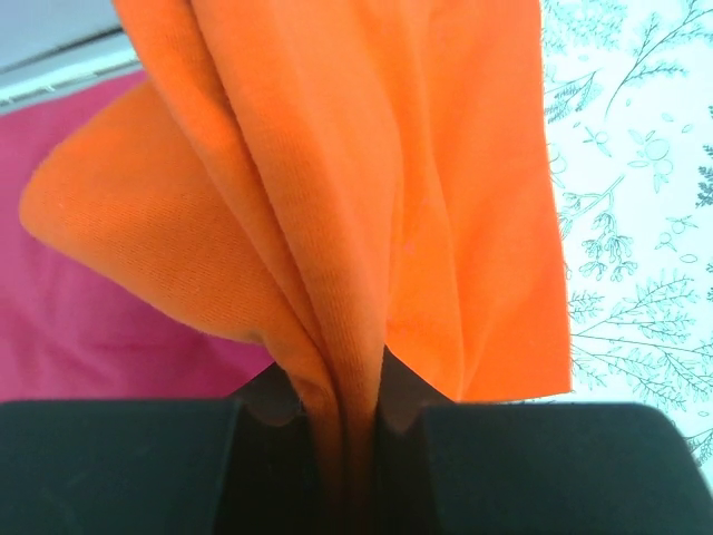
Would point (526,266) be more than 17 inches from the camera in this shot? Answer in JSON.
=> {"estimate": false}
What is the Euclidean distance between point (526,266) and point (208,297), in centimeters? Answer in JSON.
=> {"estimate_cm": 16}
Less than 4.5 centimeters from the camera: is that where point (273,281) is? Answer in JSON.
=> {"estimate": false}
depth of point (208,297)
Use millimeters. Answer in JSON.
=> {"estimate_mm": 110}
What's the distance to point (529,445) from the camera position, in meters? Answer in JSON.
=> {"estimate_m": 0.03}
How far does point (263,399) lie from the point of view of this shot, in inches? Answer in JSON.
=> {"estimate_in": 3}
